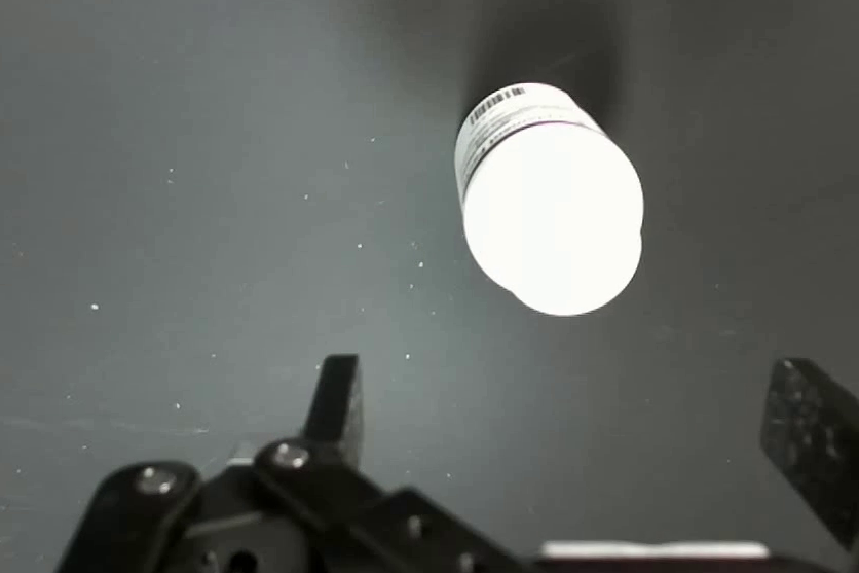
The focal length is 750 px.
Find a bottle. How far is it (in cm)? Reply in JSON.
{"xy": [549, 185], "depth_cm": 21.4}
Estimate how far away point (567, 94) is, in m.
0.292
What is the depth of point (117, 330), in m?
0.335
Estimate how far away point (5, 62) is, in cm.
28.4
